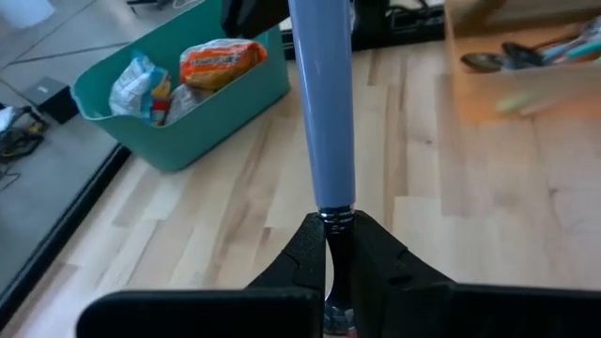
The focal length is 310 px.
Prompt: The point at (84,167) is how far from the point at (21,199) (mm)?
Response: Around 448 mm.

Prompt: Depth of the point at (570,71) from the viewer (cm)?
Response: About 27 cm.

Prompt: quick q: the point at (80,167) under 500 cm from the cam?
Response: yes

